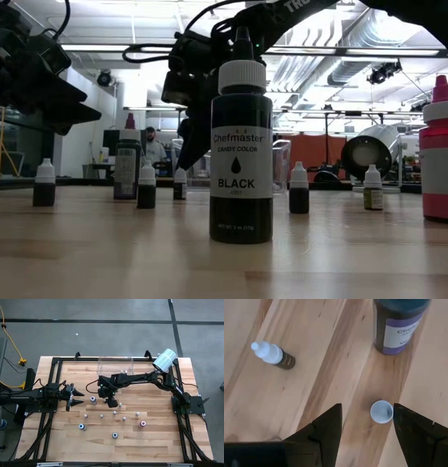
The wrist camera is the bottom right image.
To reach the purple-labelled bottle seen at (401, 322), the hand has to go right.
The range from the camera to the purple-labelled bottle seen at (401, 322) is 9.3 centimeters.
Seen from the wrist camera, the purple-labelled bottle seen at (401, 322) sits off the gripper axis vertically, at 5.8 centimeters up.
